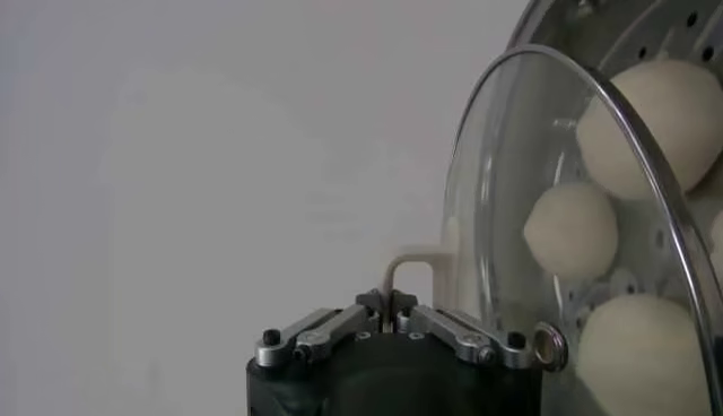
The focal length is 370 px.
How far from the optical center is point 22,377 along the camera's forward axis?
1.683 feet

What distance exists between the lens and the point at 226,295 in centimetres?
52.0

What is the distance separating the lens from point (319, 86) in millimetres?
509

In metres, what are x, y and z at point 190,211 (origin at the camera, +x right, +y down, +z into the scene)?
(-0.242, 0.003, 0.517)

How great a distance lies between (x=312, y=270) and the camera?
20.45 inches

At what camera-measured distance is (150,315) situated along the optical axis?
52.0cm

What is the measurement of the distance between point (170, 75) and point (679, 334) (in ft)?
1.936

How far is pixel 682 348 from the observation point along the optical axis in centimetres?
17.2

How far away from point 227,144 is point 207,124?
39 mm

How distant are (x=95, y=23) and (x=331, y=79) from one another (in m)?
0.335

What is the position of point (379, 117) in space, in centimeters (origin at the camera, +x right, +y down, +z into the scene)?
(2.1, -12.7, 51.2)

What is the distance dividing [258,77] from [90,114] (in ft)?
0.786

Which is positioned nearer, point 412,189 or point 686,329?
point 686,329

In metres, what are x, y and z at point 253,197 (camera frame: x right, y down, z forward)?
(-0.153, -0.017, 0.517)

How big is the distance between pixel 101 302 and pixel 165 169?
0.209 metres

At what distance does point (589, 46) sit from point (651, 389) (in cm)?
20.0

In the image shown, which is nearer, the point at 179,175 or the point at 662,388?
the point at 662,388

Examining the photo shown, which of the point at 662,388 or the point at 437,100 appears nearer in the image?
the point at 662,388

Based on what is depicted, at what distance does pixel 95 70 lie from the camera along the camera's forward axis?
51.0 cm

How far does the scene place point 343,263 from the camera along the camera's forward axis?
0.519 meters

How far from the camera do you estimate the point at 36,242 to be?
1.686ft
